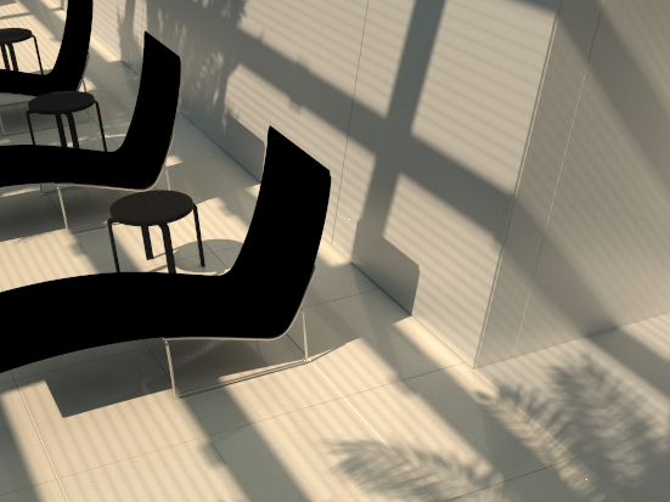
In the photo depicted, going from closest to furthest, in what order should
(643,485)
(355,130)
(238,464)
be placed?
1. (643,485)
2. (238,464)
3. (355,130)

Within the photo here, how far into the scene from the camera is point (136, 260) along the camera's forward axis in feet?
25.9

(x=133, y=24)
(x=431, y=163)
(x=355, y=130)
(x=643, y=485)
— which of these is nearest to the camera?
(x=643, y=485)

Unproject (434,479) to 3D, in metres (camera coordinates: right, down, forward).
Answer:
(0.51, 1.15, 5.29)

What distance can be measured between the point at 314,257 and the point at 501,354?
4.11ft

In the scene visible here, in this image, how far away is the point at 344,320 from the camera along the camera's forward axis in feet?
22.6

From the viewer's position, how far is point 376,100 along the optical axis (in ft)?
24.0

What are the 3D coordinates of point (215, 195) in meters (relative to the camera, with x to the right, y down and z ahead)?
(-0.96, -0.43, 8.97)

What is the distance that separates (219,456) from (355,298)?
1926mm

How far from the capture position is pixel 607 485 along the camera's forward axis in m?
5.17

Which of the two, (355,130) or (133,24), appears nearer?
(355,130)

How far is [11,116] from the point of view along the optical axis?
11.1m

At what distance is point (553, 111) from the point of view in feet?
19.1

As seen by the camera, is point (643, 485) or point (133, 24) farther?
point (133, 24)

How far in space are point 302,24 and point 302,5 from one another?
13 cm

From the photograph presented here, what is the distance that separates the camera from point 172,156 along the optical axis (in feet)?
32.3

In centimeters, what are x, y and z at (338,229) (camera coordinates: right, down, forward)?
(3, -15, 785)

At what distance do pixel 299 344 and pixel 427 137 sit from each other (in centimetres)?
148

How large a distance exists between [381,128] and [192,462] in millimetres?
2772

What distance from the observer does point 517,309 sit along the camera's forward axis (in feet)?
20.4

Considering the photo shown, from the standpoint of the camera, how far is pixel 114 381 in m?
6.35

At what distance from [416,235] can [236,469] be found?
2.12 metres

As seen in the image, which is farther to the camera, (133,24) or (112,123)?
(133,24)
